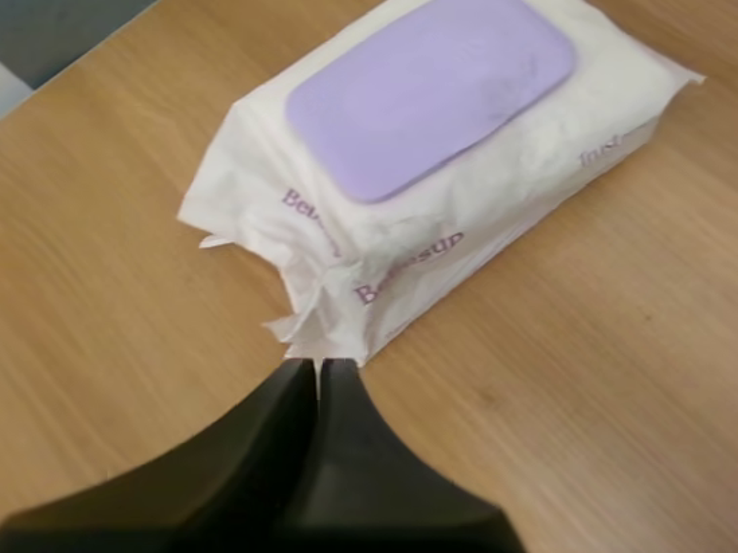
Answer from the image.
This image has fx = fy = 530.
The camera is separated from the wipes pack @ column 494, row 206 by 204 millimeters.
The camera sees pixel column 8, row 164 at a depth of 318 millimeters.
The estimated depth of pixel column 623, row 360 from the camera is 234 millimeters.
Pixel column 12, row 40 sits 309 millimeters from the camera.
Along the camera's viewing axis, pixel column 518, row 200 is 207 millimeters out.
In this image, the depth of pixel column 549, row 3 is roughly 217 millimeters.
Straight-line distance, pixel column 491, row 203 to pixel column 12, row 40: 302 millimeters.
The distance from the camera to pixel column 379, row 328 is 231 millimeters.
